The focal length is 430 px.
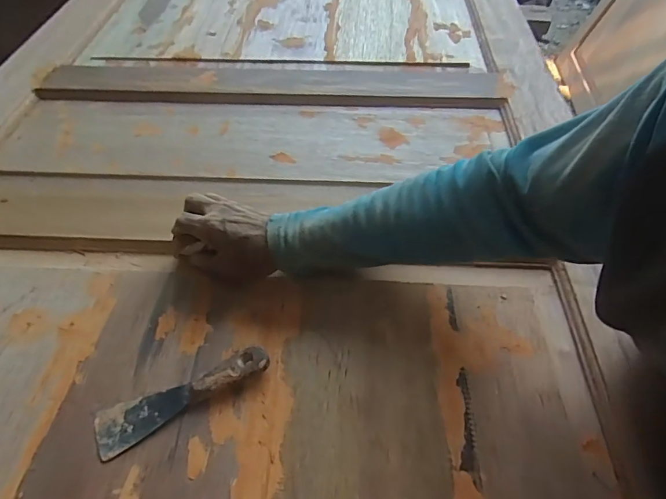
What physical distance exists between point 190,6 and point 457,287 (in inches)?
35.43

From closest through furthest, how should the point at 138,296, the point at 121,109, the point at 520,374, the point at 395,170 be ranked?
the point at 520,374
the point at 138,296
the point at 395,170
the point at 121,109

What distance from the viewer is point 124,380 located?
1.402 ft

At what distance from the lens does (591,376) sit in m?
0.434

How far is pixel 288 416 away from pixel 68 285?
0.304 meters

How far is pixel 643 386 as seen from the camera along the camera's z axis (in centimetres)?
41.8

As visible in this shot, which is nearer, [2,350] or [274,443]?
[274,443]

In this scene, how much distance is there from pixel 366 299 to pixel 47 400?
33.0cm

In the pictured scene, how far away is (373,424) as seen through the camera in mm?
397

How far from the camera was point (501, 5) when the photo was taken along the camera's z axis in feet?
3.063

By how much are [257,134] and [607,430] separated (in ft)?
1.894

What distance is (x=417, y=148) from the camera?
0.640 metres

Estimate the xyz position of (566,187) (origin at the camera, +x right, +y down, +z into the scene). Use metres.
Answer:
(0.168, -0.044, 0.313)

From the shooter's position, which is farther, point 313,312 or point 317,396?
point 313,312

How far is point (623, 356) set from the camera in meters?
0.437

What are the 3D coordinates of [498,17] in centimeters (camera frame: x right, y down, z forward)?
(34.9, -48.8, 91.2)

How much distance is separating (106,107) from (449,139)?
0.564 meters

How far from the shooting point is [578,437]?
0.397m

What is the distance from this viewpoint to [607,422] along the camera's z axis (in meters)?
0.409

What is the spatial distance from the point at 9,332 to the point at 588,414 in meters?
0.592

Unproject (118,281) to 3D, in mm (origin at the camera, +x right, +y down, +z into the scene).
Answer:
(-251, 37, 506)

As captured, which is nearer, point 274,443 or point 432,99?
point 274,443

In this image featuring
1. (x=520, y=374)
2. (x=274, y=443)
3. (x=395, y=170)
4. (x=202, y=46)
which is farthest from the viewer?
(x=202, y=46)
